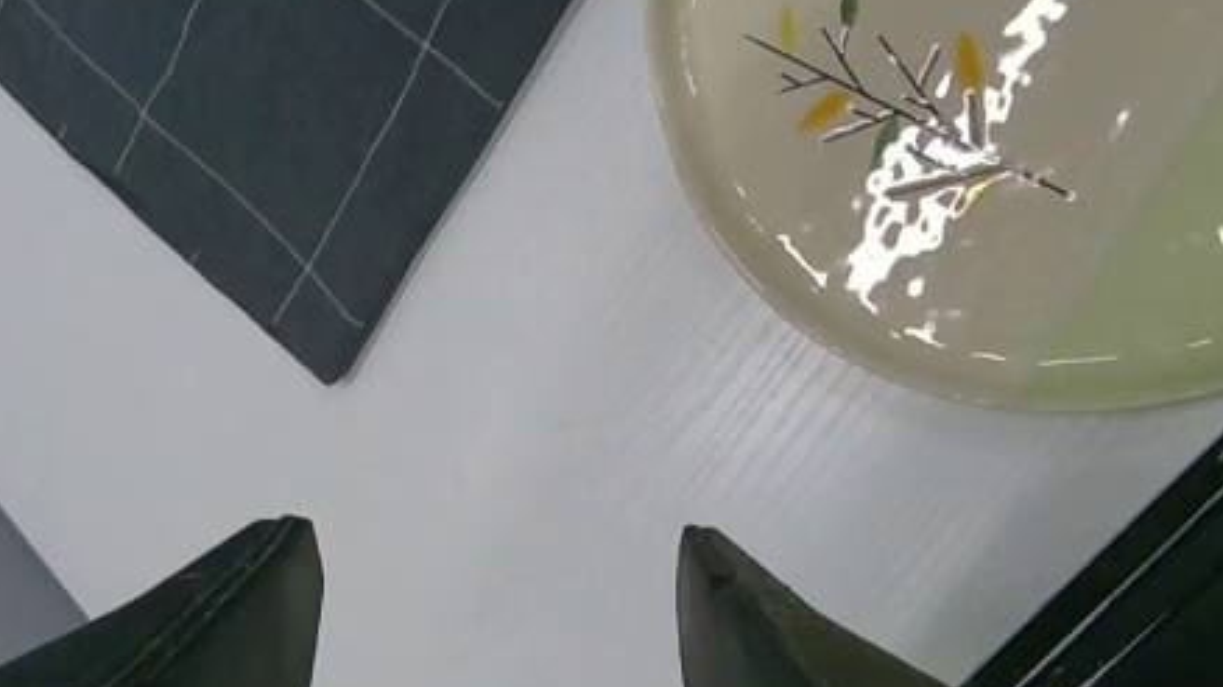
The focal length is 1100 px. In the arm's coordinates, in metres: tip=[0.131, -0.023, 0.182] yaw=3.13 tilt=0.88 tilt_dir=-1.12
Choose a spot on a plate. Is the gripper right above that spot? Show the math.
Plate: at (1073, 107)
Going straight down, the gripper lands at: (820, 407)
Gap right in the picture ≈ 0.059 m
Gap up in the picture ≈ 0.077 m
Picture right, in the arm's axes = (cos(yaw), sin(yaw)) = (cos(3.13), sin(3.13)) = (-1.000, 0.012)
Picture up, in the arm's axes = (-sin(yaw), cos(yaw)) = (-0.012, -1.000)
Move = gap right × picture right + gap up × picture up = 0.059 × (-1.000, 0.012) + 0.077 × (-0.012, -1.000) = (-0.060, -0.076) m
Target = tip + move = (0.131, -0.023) + (-0.060, -0.076) = (0.071, -0.099) m
Distance to move = √((-0.060)² + (-0.076)²) = 0.097 m
Lined up (within 0.02 m)? 0.097 ≥ 0.02, so no
